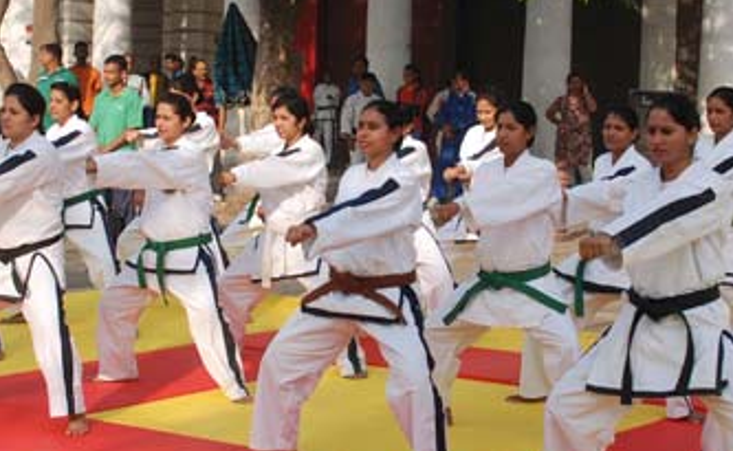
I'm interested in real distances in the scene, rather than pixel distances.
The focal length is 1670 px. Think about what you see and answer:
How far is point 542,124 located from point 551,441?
16930 mm

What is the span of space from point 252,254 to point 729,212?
3.95m

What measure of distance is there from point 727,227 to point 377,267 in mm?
1606

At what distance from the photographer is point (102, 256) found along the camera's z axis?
1018cm

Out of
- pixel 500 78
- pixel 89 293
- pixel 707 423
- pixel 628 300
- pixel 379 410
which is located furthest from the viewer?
pixel 500 78

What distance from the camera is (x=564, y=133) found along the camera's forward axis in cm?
1819

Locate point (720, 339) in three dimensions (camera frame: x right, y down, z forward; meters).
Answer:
(1.23, 0.40, 5.81)

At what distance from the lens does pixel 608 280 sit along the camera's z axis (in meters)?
8.44

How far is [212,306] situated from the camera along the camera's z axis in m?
8.41

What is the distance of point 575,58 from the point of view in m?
25.4

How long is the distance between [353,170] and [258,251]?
2185 millimetres

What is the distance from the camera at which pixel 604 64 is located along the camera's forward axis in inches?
999

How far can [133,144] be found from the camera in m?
11.0

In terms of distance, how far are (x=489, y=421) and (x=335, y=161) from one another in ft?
51.6

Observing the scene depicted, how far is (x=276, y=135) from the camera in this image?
9.75 meters

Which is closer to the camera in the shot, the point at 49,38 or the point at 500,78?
the point at 49,38

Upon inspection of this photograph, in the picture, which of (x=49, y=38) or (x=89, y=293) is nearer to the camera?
(x=89, y=293)

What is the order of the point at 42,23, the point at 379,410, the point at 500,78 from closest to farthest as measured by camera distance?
the point at 379,410 → the point at 42,23 → the point at 500,78

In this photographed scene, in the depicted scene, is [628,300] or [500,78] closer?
[628,300]

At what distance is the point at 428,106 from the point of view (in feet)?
72.2

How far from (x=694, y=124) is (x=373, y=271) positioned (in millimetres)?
1499

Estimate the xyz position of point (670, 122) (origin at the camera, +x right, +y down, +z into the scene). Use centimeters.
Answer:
(110, -37, 603)

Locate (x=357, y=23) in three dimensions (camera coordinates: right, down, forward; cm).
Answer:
(-14, -323, 2651)
